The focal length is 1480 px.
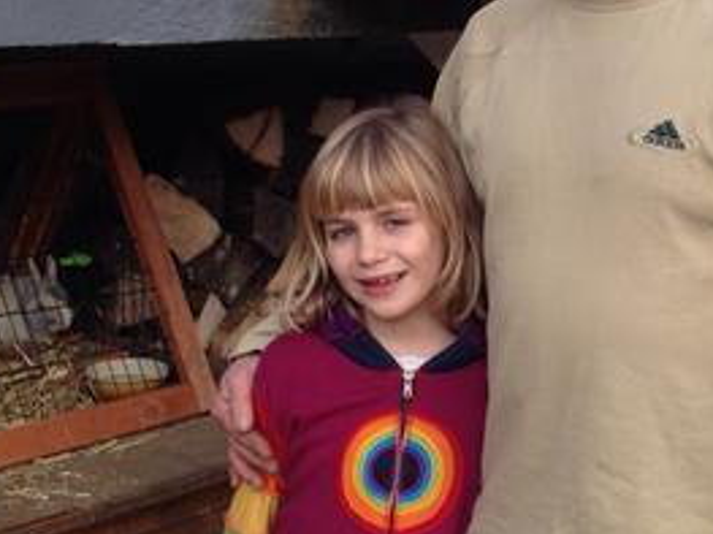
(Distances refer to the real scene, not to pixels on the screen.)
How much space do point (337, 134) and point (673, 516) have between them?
69 cm

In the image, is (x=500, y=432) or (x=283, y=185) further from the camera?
(x=283, y=185)

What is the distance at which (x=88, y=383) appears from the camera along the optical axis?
10.9 ft

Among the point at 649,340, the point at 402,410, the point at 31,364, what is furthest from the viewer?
the point at 31,364

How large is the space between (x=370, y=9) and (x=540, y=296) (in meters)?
1.53

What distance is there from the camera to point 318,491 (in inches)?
79.3

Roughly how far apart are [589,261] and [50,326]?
1.99 meters

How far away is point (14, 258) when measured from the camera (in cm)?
357

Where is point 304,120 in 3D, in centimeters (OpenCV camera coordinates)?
(-14, -39, 397)

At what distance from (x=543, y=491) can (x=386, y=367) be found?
1.02 ft

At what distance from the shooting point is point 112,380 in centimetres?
329

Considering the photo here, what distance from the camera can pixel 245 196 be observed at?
3.88 meters

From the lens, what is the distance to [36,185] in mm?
3545

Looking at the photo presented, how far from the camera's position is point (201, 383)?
3330 millimetres

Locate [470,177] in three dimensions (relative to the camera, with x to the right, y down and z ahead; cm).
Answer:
(15, -12, 196)

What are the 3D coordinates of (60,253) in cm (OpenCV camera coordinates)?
(-71, -3, 368)

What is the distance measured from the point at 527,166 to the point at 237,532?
690 millimetres

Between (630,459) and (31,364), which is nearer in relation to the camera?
(630,459)

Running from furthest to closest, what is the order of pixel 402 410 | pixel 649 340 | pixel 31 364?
pixel 31 364 → pixel 402 410 → pixel 649 340

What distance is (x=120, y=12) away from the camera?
9.37 feet

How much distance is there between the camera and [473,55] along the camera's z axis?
198 cm

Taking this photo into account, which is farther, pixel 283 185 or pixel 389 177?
pixel 283 185

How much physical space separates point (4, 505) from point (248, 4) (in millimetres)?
1083
